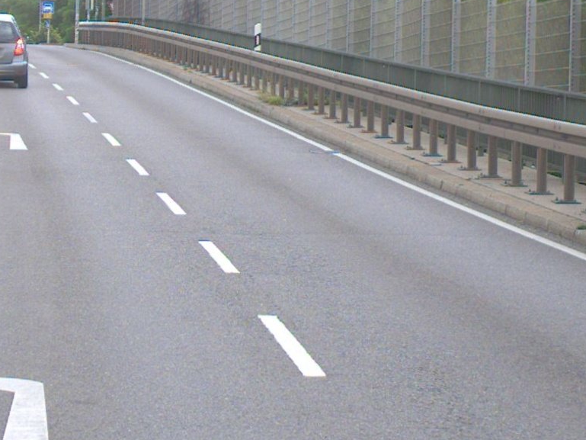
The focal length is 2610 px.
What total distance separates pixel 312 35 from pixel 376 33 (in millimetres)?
8463

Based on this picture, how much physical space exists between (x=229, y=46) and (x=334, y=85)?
54.8 ft

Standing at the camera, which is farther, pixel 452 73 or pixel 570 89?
pixel 452 73

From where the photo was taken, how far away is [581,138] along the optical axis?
26.4 meters

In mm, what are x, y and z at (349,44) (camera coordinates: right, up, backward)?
(1079, 3342, -50177)

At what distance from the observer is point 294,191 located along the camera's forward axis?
1132 inches

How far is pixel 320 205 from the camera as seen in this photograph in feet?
87.8

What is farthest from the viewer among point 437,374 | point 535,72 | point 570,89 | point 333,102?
point 333,102

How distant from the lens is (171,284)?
18.3 meters

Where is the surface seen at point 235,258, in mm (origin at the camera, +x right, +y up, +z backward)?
(-453, -299, -20600)

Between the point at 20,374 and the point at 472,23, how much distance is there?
83.8 ft

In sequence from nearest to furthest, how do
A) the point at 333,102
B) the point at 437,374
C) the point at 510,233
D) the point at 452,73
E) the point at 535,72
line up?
1. the point at 437,374
2. the point at 510,233
3. the point at 535,72
4. the point at 452,73
5. the point at 333,102

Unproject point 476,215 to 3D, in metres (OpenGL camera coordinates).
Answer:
(1.81, 0.05, -25.93)

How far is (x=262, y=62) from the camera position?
189 ft

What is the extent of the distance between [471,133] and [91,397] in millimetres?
24470

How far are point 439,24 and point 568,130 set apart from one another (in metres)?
14.2

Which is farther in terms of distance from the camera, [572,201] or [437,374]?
[572,201]

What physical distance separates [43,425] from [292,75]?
4137 centimetres

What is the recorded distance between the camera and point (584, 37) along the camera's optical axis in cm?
3079

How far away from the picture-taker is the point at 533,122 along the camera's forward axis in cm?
2848

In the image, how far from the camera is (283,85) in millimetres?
48947

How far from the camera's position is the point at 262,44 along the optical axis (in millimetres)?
61893
